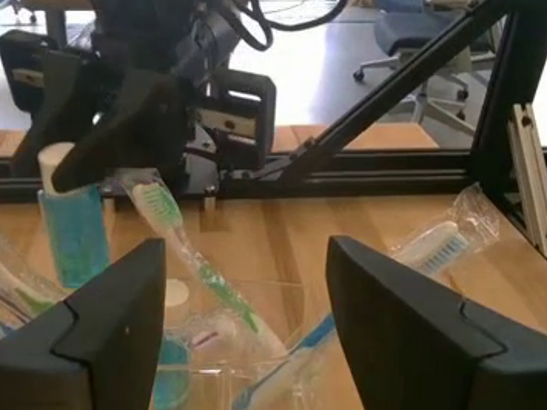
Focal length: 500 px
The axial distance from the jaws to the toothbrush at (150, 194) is 12.9cm.
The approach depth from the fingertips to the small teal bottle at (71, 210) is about 13.5cm.
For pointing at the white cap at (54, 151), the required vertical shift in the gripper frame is down.
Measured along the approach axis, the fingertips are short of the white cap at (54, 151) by 14.7cm.
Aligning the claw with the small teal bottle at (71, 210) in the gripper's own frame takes 8.0cm to the left and 5.4cm down.
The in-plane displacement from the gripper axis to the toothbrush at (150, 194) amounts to 3.8cm to the left and 4.3cm down.
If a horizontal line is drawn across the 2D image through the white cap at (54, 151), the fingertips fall below it.
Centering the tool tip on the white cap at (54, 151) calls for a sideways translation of 8.9cm to the left.
